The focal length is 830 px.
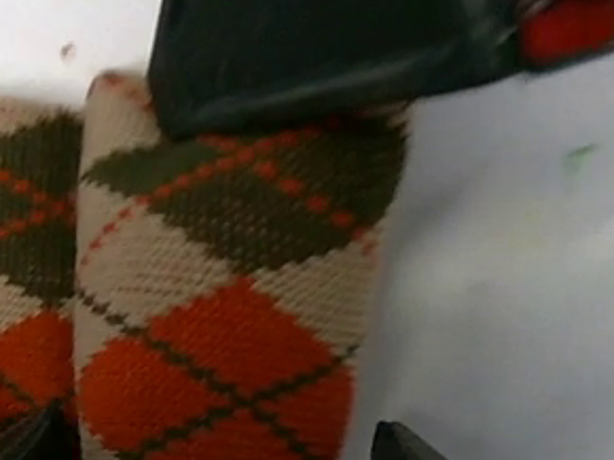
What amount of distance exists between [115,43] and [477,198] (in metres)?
0.078

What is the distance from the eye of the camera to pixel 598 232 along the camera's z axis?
168 mm

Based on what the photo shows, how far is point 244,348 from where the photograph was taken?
0.387ft

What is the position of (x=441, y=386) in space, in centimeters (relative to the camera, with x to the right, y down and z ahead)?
(2.6, 3.1, 16.1)

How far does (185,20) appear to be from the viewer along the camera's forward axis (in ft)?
0.419

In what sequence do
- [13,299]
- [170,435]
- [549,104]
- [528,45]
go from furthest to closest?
1. [549,104]
2. [13,299]
3. [170,435]
4. [528,45]

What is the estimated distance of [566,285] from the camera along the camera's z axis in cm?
16.6

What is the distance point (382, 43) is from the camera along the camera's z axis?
0.100 meters

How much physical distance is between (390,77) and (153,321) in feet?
0.163

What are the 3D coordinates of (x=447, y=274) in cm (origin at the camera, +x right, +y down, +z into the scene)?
(2.7, 0.9, 16.5)

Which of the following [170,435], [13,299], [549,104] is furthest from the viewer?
[549,104]

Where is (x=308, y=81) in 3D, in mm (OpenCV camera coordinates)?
(0, -19, 111)

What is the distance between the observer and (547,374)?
16.3 centimetres

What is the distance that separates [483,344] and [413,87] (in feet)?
0.284

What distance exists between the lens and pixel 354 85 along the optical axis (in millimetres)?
101

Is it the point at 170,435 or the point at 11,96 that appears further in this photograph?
the point at 11,96

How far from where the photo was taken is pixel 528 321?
164mm

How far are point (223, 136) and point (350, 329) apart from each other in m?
0.035

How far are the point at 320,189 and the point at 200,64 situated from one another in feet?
0.087

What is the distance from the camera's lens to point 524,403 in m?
0.162

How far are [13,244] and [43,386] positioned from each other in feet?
0.089

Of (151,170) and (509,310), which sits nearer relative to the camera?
(151,170)

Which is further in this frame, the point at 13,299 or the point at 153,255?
the point at 13,299
